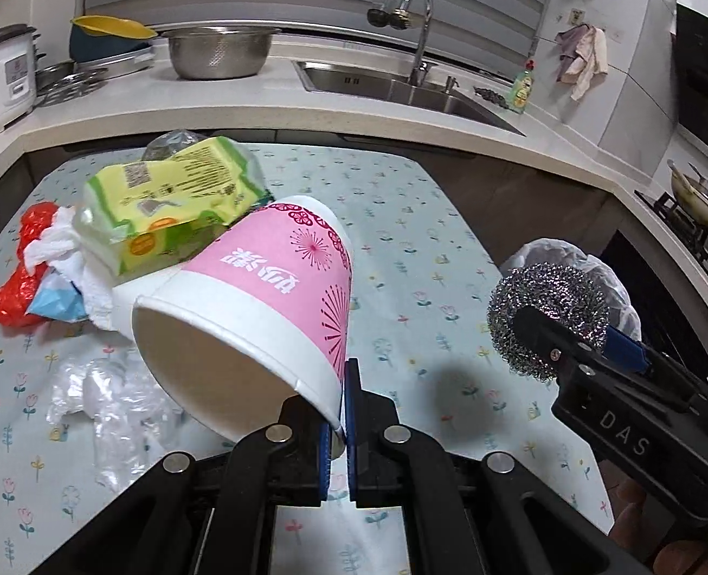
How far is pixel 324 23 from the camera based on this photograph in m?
0.83

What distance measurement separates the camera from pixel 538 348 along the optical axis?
0.14m

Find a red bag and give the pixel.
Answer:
(20,277)

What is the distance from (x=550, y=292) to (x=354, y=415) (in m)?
0.14

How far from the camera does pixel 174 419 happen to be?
194 millimetres

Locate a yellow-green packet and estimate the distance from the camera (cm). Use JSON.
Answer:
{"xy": [169, 201], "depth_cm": 22.2}

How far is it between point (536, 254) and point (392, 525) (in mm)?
422

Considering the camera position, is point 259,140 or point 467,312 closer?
point 467,312

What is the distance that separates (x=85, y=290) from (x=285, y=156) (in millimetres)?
371

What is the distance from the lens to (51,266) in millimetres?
189

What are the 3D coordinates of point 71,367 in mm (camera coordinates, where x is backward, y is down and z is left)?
(-188, 65, 222)

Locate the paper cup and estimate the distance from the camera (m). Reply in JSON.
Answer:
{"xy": [251, 304], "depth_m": 0.088}

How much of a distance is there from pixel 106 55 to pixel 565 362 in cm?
101.0

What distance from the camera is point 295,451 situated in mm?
74

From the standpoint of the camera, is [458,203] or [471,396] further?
[458,203]

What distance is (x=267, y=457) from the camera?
68 mm

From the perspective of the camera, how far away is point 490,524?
2.09 inches

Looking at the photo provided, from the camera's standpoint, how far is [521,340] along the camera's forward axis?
15.0cm

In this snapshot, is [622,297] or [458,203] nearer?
[622,297]

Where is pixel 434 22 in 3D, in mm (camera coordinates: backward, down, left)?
(-876, -927, -297)
